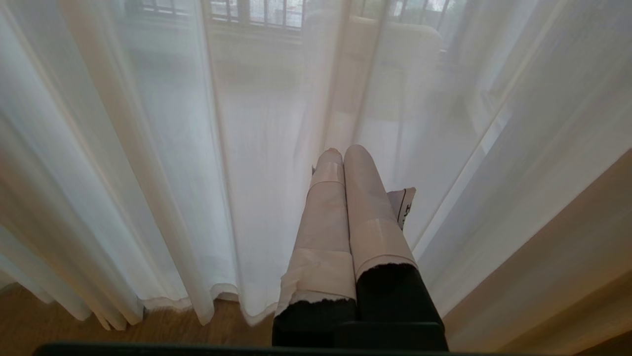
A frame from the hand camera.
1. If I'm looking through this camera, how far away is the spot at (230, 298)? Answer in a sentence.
Seen from the camera, the spot at (230, 298) lies at a depth of 44.5 in.
